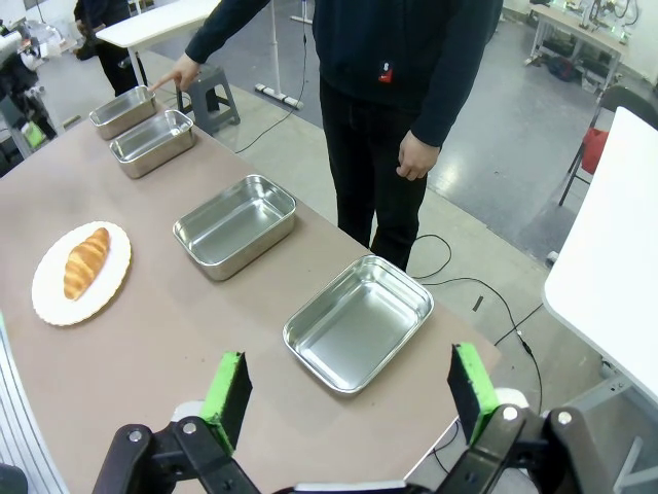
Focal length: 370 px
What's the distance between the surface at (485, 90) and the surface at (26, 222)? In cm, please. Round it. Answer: roughly 314 centimetres
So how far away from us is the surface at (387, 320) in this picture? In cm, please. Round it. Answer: roughly 52 centimetres
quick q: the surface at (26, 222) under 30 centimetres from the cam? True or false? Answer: false
